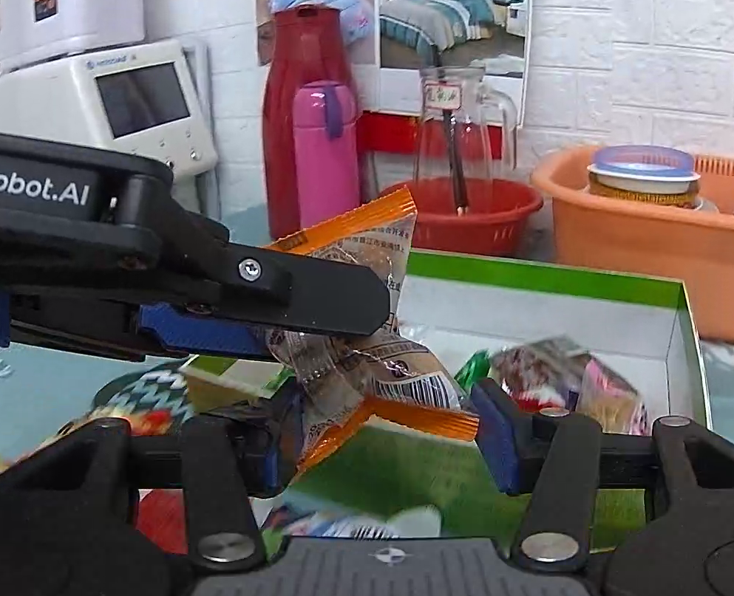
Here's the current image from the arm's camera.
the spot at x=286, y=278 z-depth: 0.124m
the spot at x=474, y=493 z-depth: 0.239m
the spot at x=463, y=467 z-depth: 0.234m
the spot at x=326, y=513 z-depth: 0.281m
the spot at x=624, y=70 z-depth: 0.540m
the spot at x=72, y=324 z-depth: 0.161m
